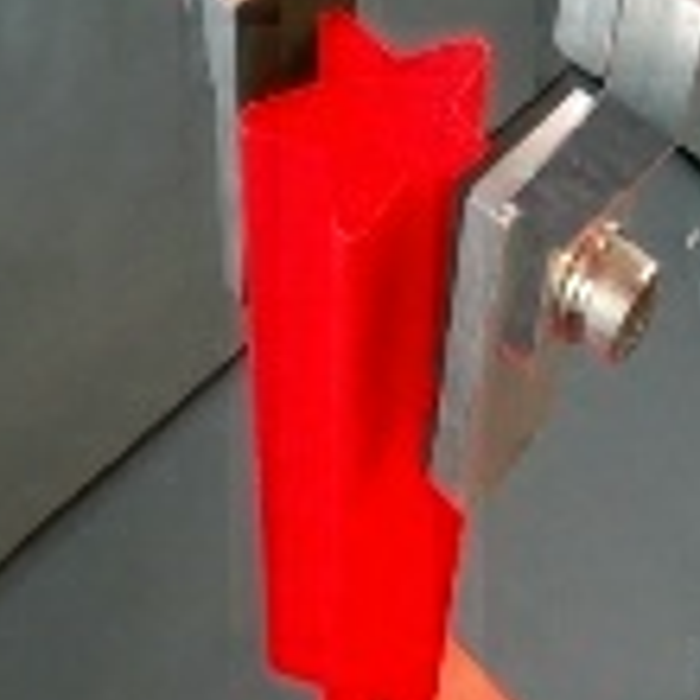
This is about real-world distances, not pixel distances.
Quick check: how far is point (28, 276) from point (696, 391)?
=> It's about 34.0cm.
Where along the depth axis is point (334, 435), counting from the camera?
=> Point (334, 435) sits about 13.8cm away.
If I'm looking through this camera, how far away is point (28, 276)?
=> Around 44.7cm.
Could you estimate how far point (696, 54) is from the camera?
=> Depth: 10.5cm.
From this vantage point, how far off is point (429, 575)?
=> Its depth is about 16.8cm.
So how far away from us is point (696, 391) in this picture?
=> It's 53.5cm away.
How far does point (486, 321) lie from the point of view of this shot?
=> Somewhere near 11.9cm.
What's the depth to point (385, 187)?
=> Maybe 12.4cm.
